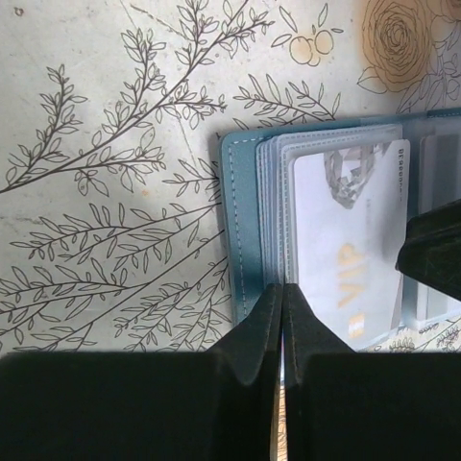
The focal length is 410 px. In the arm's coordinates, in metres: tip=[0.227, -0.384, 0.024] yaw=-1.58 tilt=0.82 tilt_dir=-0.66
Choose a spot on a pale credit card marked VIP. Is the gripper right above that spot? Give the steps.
Pale credit card marked VIP: at (351, 241)
Spot straight below the gripper: (268, 277)
Gap right in the picture ≈ 0.029 m
Gap up in the picture ≈ 0.013 m
Picture right, in the arm's axes = (cos(yaw), sin(yaw)) = (cos(-1.58), sin(-1.58)) = (-0.009, -1.000)
Picture up, in the arm's axes = (-sin(yaw), cos(yaw)) = (1.000, -0.009)
Move = gap right × picture right + gap up × picture up = 0.029 × (-0.009, -1.000) + 0.013 × (1.000, -0.009) = (0.013, -0.029) m
New position = tip + move = (0.227, -0.384) + (0.013, -0.029) = (0.240, -0.413) m
Distance to move = √(0.013² + (-0.029)²) = 0.032 m
Lined up (within 0.02 m)? 0.032 ≥ 0.02, so no
